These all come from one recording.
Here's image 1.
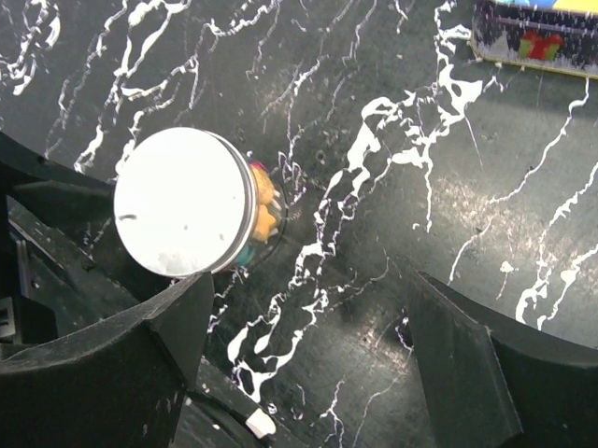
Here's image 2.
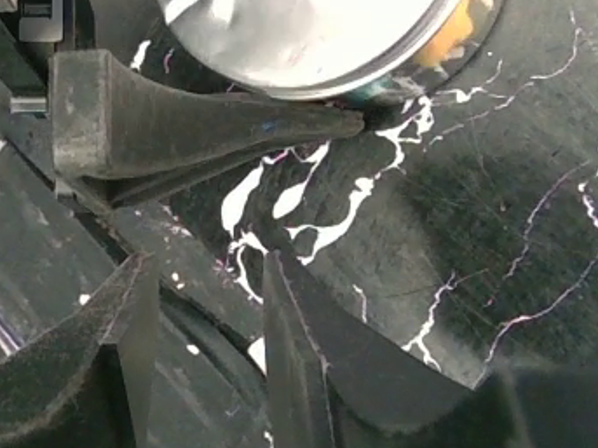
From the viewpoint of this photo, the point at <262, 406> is 27.2 centimetres away.
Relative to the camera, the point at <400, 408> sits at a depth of 7.4 centimetres.
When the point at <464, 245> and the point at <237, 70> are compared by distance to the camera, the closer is the point at <237, 70>.
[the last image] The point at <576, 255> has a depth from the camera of 22.3 centimetres.
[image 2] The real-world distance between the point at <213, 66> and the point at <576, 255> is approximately 11.5 centimetres.
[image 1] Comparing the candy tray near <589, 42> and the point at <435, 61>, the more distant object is the point at <435, 61>.
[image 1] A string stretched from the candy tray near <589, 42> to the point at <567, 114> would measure 4.3 centimetres.
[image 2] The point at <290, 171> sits 25.6 centimetres from the camera.
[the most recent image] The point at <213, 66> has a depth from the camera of 19.0 centimetres.
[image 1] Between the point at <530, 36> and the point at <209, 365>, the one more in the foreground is the point at <530, 36>.
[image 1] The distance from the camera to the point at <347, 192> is 26.2 centimetres.
